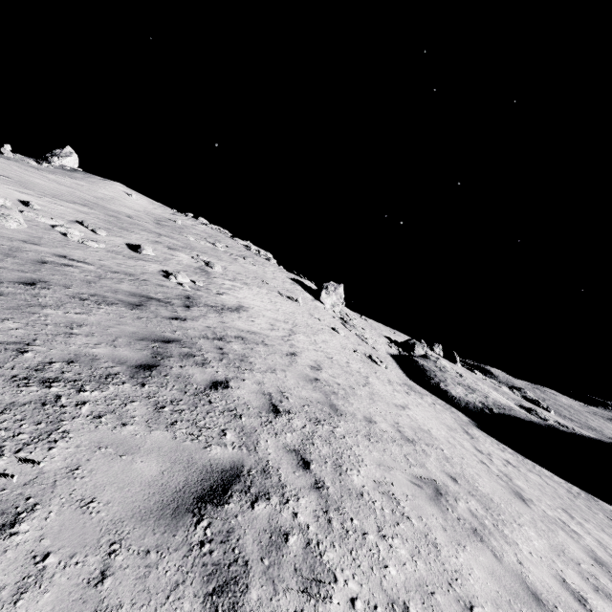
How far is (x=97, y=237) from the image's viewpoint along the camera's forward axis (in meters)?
14.2

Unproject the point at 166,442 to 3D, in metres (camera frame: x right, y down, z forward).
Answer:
(-1.50, 1.47, 3.30)

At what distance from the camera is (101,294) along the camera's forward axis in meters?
7.96

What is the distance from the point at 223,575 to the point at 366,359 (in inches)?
810

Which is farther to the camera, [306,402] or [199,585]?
[306,402]

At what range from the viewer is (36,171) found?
81.6 ft

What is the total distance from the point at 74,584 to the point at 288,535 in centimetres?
163

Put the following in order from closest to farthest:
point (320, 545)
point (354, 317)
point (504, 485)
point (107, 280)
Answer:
point (320, 545) < point (504, 485) < point (107, 280) < point (354, 317)

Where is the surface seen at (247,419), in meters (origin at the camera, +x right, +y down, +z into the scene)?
(-0.87, 1.68, 4.53)

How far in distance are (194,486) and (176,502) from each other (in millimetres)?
264

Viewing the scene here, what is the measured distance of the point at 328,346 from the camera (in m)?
17.6

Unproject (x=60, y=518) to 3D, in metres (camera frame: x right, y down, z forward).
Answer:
(-1.68, 1.46, 2.10)

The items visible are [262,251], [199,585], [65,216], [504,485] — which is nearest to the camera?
[199,585]

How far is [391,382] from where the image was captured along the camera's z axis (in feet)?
59.2

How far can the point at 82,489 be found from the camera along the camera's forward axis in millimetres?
2375

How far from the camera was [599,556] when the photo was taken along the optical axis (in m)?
6.21

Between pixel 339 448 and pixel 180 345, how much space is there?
12.6 feet

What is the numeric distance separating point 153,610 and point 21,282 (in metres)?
7.08

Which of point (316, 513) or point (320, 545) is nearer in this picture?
point (320, 545)

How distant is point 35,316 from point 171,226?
2972 centimetres

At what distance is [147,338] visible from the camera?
6082 mm

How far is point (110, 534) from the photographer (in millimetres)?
2141

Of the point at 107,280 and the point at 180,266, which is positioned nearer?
the point at 107,280
